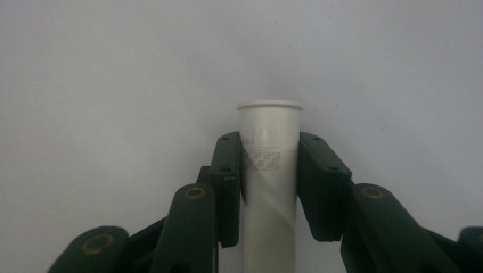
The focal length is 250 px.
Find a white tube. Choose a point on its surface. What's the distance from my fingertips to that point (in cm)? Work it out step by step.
Where the fingertips would meet: at (261, 155), depth ≈ 11.2 cm
White tube: at (270, 171), depth ≈ 7.6 cm
Forward = object depth − fingertip depth = 7.6 − 11.2 = -3.6 cm
Right of the fingertips ≈ 0.0 cm
Down from the fingertips ≈ 0.2 cm
Straight-line distance = √(forward² + right² + down²) = √((-3.6)² + 0.0² + 0.2²) = 3.6 cm
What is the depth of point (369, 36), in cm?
14.1
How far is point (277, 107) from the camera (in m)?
0.078
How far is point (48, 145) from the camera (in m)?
0.111
